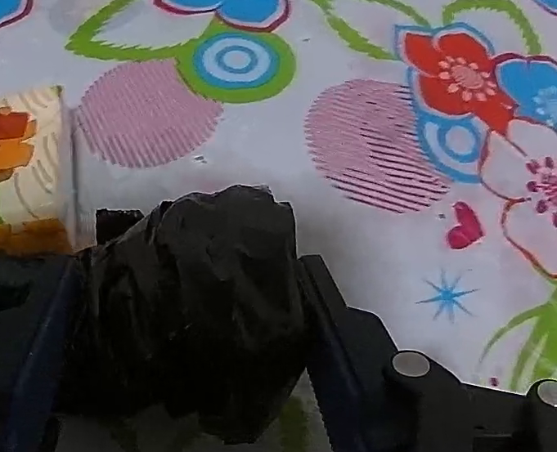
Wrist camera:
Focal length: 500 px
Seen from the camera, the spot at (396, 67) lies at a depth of 0.205 metres.
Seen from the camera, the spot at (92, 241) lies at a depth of 0.147 metres.
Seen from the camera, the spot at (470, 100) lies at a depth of 0.199 metres.
